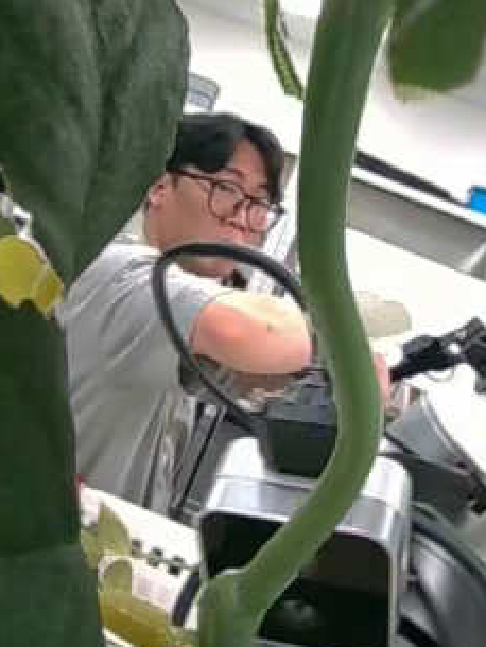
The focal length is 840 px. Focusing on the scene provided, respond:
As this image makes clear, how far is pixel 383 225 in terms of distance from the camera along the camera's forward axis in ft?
19.300

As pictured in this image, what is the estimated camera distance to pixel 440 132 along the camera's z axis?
6001 mm

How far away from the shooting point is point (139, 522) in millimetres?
928

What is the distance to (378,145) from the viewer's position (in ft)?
19.807

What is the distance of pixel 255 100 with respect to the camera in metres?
6.073

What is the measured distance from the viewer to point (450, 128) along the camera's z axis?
5.998m
